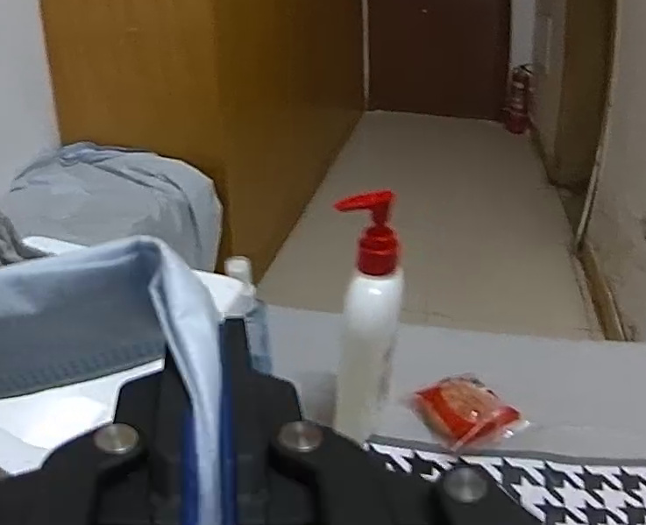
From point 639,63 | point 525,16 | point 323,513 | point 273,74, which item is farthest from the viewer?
point 525,16

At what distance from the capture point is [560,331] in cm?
169.8

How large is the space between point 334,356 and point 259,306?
0.352 feet

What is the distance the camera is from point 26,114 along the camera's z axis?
4.511 ft

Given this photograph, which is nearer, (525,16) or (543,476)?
(543,476)

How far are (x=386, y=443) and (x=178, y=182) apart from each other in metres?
1.13

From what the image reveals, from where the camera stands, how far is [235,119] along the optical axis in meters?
1.50

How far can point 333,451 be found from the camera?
0.270 ft

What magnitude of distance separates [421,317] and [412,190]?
1.02 m

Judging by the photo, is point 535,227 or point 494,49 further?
point 494,49

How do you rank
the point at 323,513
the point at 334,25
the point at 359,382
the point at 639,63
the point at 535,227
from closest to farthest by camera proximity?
the point at 323,513 → the point at 359,382 → the point at 639,63 → the point at 535,227 → the point at 334,25

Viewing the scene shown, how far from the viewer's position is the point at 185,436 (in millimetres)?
82

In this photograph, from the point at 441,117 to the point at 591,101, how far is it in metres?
1.42

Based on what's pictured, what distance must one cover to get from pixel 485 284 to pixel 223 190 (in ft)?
3.40

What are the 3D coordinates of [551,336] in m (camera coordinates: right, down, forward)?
(0.777, 0.260, 1.687)

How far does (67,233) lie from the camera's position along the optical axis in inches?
45.91

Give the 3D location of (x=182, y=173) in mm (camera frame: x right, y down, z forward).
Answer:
(-383, -242, 1424)

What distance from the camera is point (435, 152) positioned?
10.231 ft

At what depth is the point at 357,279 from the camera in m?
0.35

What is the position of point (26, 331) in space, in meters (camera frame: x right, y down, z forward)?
(-0.065, 0.017, 0.107)

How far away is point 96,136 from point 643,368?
155.6 centimetres

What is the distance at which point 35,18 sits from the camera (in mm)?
1316

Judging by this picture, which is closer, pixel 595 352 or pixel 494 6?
pixel 595 352
